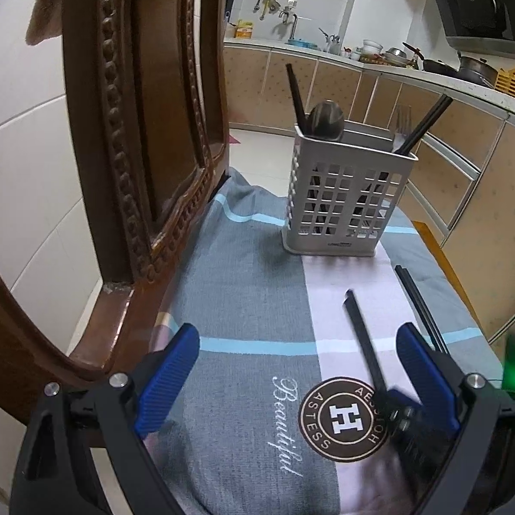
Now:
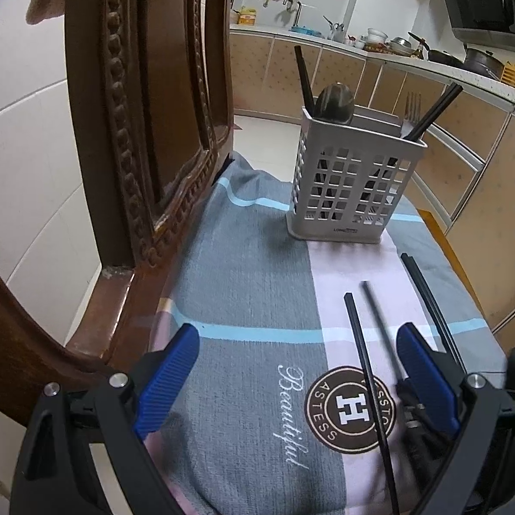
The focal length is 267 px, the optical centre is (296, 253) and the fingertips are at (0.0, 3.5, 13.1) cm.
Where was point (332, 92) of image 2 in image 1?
[322, 109]
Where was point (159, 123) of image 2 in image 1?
[155, 144]
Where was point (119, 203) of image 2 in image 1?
[118, 222]
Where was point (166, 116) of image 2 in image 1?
[162, 137]
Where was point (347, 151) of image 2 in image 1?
[339, 167]
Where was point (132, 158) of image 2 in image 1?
[130, 180]
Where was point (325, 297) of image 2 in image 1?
[319, 310]
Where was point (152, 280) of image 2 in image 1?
[151, 294]
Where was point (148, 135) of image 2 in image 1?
[145, 156]
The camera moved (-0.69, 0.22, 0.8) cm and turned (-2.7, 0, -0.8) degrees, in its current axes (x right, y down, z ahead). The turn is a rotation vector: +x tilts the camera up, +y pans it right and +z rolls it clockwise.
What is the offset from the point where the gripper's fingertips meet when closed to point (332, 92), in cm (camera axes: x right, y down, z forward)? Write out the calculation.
Match in image 1: (322, 109)
Lens distortion: too large to triangulate
Depth by eye: about 22.4 cm
Right of the camera: about 3.4 cm
Down from the camera: about -15.8 cm
From the fingertips = (right, down, depth) - fingertips = (3.4, -15.8, 22.4) - (0.0, 3.5, 13.1) = (3.4, -19.3, 9.3) cm
Would the fingertips close on that exact spot? no
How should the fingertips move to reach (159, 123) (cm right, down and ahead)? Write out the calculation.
Match in image 1: (155, 144)
Lens distortion: too large to triangulate
Depth by eye: about 15.1 cm
Right of the camera: about -9.5 cm
Down from the camera: about -9.0 cm
From the fingertips = (right, down, depth) - fingertips = (-9.5, -9.0, 15.1) - (0.0, 3.5, 13.1) = (-9.5, -12.5, 2.0) cm
Would the fingertips close on that exact spot? no
